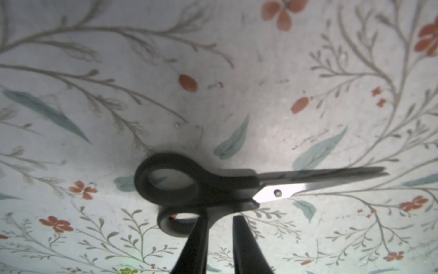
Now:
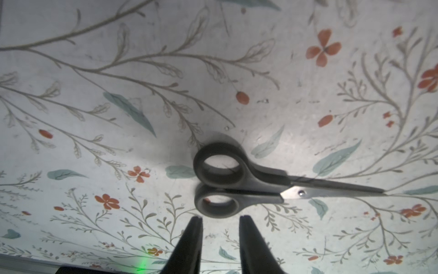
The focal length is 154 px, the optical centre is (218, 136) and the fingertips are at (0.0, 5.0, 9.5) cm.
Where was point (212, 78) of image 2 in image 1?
[142, 59]
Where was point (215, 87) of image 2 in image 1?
[149, 71]
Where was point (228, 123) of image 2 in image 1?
[177, 119]
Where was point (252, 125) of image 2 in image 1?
[208, 118]
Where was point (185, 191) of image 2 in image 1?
[145, 205]
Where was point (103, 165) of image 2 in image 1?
[36, 183]
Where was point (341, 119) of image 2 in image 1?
[320, 101]
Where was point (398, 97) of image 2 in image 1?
[389, 66]
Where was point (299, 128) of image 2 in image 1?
[268, 117]
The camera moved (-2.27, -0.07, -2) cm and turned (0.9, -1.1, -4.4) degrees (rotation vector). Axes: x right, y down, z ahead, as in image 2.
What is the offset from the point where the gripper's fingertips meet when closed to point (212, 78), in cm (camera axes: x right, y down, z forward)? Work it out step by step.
Match in image 1: (142, 59)
Lens distortion: small
Without the rotation = (142, 59) rotated by (-0.9, 1.1, 4.4) degrees = (152, 57)
Parallax in x = 152 − 212 = -60 px
Pixels from centre = 152 − 218 = -66 px
Depth = (focal length × move right − pixels from centre × move ahead) ÷ parallax = (154 × (-2.27) − (-66) × (-2)) ÷ (-60) = (-349.58 − 132) ÷ (-60) = -481.58 ÷ (-60) = 8.0 cm
Right of the camera ≈ -0.3 cm
Down from the camera ≈ -2.8 cm
Offset = (right, down, depth) − fingertips = (-0.3, -2.8, 8.0) − (0.0, 5.0, 9.5) = (-0.3, -7.8, -1.5) cm
Between the fingers? no
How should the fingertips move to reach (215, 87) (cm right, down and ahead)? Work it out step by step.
Match in image 1: (149, 71)
Lens distortion: small
Without the rotation = (149, 71) rotated by (-0.9, 1.1, 4.4) degrees = (158, 69)
Parallax in x = 158 − 215 = -57 px
Pixels from centre = 158 − 218 = -60 px
Depth = (focal length × move right − pixels from centre × move ahead) ÷ parallax = (154 × (-2.27) − (-60) × (-2)) ÷ (-57) = (-349.58 − 120) ÷ (-57) = -469.58 ÷ (-57) = 8.2 cm
Right of the camera = (x − centre x) × depth ÷ focal length = (215 − 218) × 8.2 ÷ 154 = -0.2 cm
Down from the camera = (y − centre y) × depth ÷ focal length = (87 − 136) × 8.2 ÷ 154 = -2.6 cm
Offset = (right, down, depth) − fingertips = (-0.2, -2.6, 8.2) − (0.0, 5.0, 9.5) = (-0.2, -7.6, -1.3) cm
Between the fingers? no
